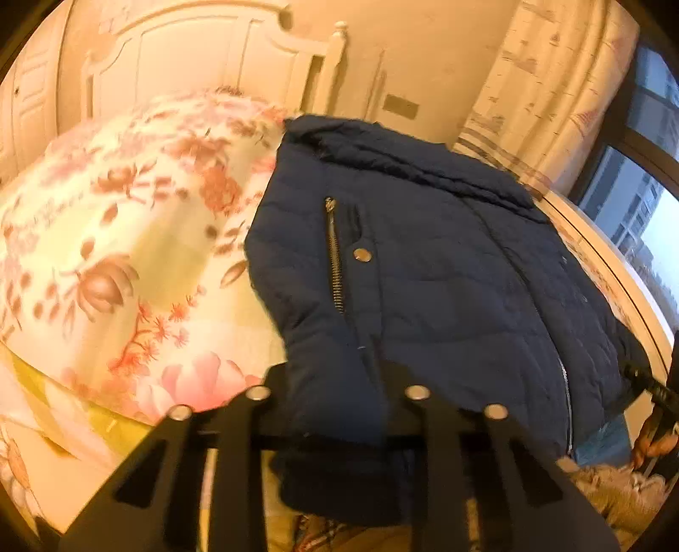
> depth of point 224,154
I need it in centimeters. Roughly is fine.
26 centimeters
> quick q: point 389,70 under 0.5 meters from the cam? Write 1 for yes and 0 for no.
0
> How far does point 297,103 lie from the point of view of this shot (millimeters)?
1023 millimeters
